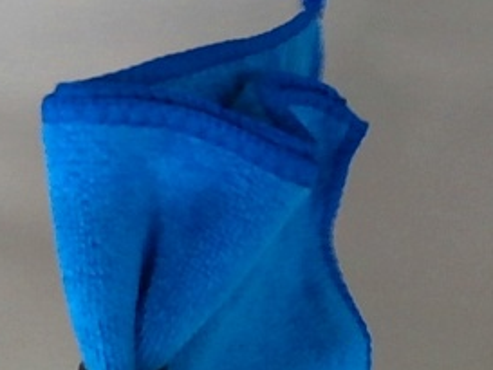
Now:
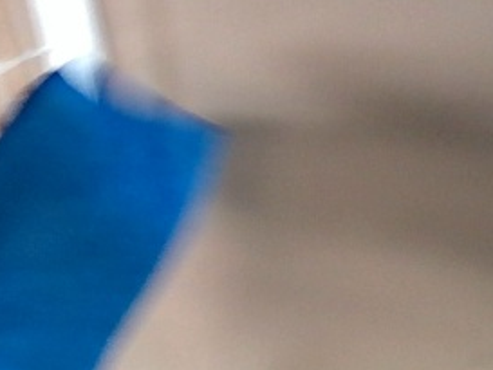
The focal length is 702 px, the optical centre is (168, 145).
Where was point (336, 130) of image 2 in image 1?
out of view
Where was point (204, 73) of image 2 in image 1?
out of view
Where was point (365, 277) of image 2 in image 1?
out of view
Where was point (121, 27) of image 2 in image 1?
out of view
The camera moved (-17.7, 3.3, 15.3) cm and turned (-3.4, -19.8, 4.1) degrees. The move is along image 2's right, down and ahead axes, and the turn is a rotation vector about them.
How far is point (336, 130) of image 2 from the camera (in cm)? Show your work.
In image 1: out of view, so can't triangulate
Depth by eye ≈ 54.5 cm
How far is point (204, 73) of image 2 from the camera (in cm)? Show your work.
In image 1: out of view, so can't triangulate
Depth by eye ≈ 64.5 cm
